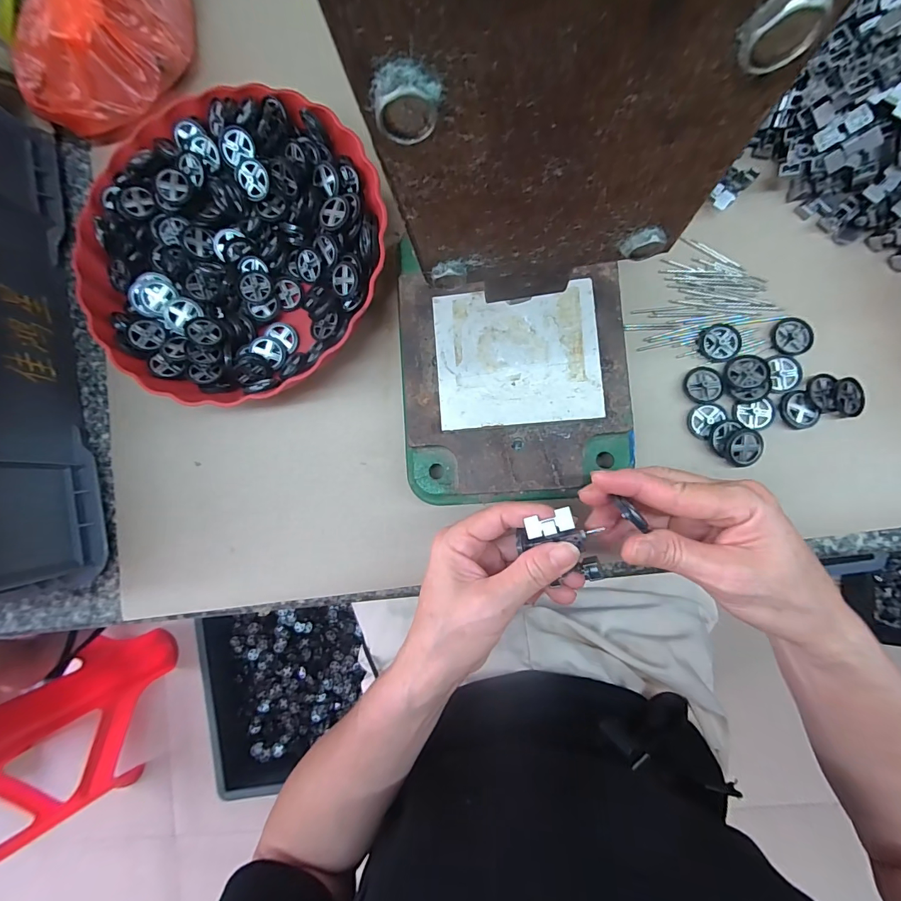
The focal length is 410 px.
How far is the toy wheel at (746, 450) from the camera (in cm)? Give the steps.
Edges: (725, 448), (763, 448)
Actual span ≈ 2.7 cm
Span in the image = 763 - 725 = 38 px
Distance from the camera = focal length * actual span / span in the image = 410 * 2.7 / 38 = 29.1 cm
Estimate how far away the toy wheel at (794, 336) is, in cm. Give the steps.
Edges: (769, 336), (814, 336)
Actual span ≈ 3.2 cm
Span in the image = 814 - 769 = 45 px
Distance from the camera = focal length * actual span / span in the image = 410 * 3.2 / 45 = 29.2 cm
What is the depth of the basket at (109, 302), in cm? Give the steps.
Edges: (225, 86), (225, 408)
Actual span ≈ 25.8 cm
Span in the image = 408 - 86 = 322 px
Distance from the camera = focal length * actual span / span in the image = 410 * 25.8 / 322 = 32.9 cm
